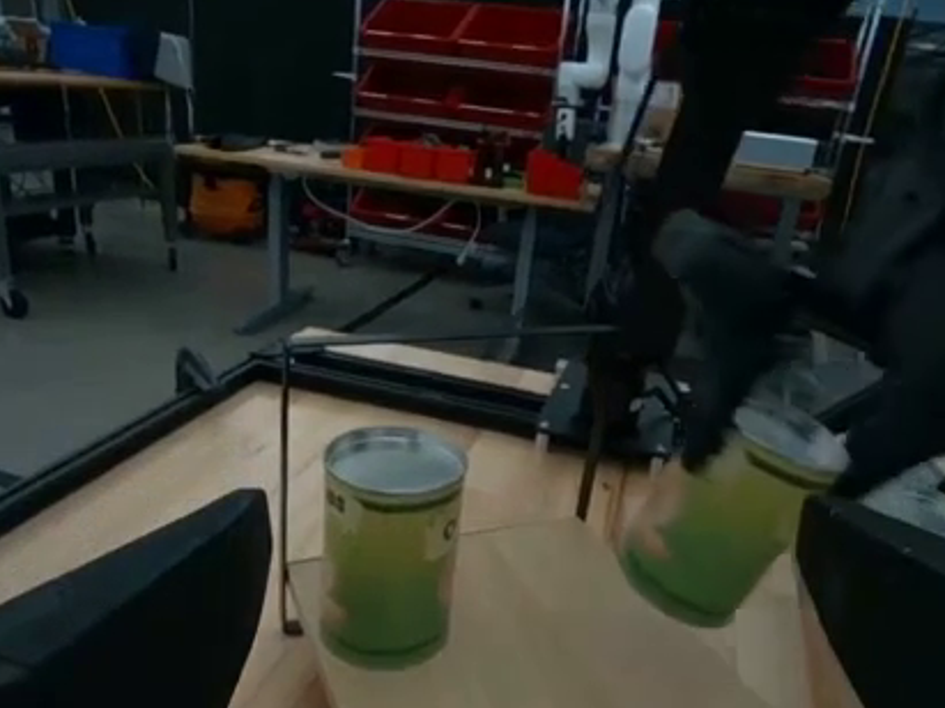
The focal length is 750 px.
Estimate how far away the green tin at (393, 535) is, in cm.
36.4
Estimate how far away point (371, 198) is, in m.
3.964
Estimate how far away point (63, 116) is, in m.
3.692
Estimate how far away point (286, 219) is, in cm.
358.5
